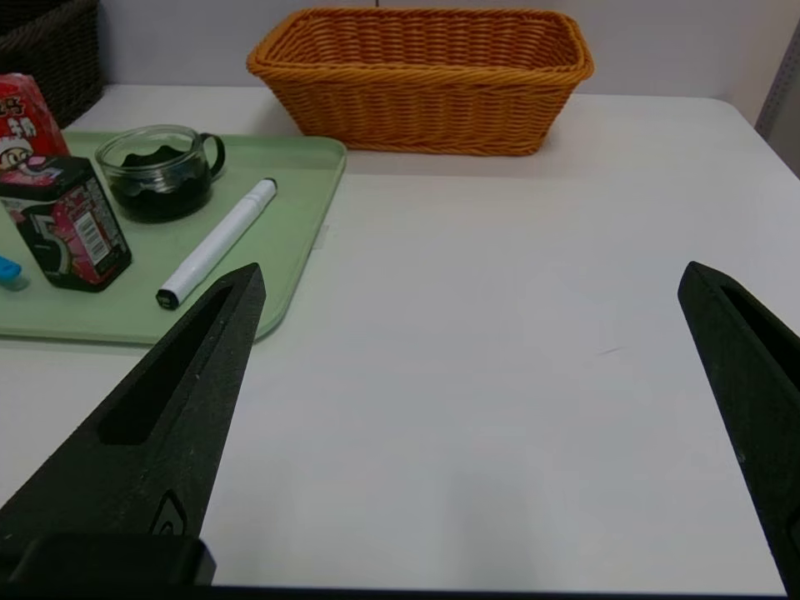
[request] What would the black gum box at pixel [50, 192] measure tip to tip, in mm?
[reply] 89 mm
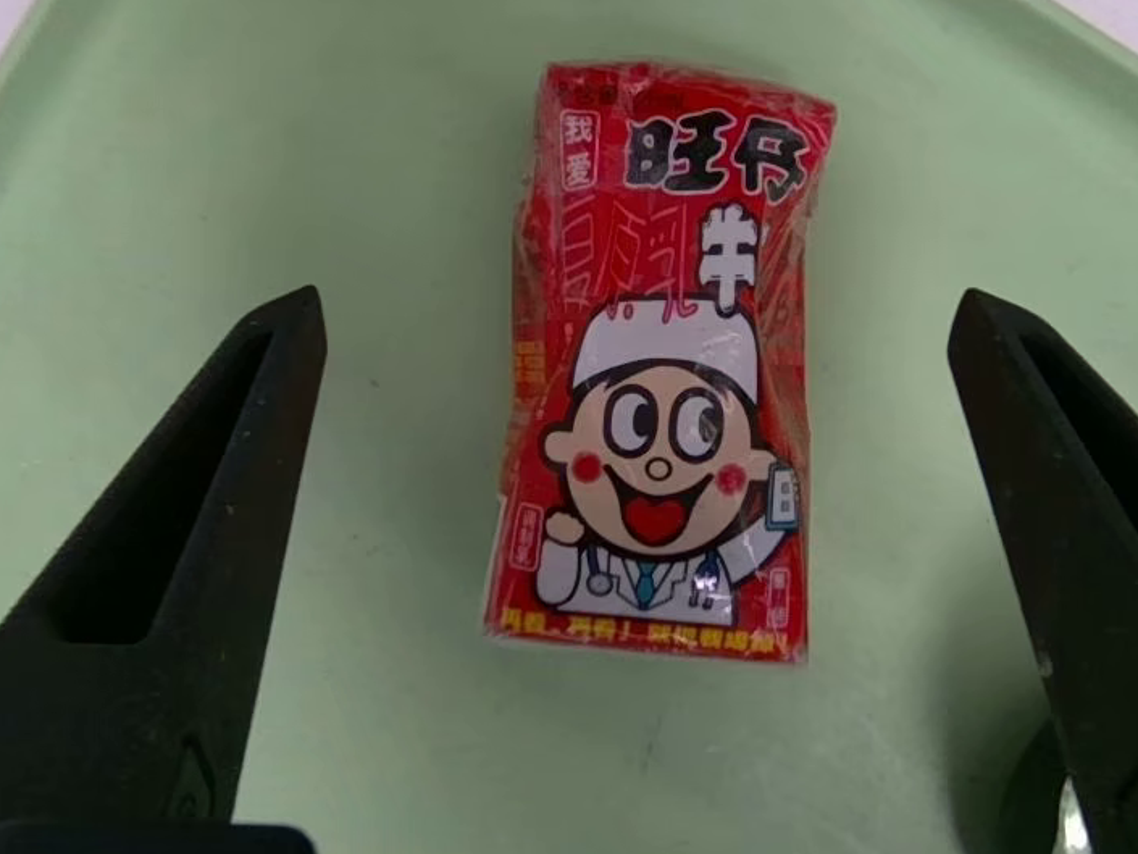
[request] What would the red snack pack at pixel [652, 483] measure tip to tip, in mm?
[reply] 85 mm
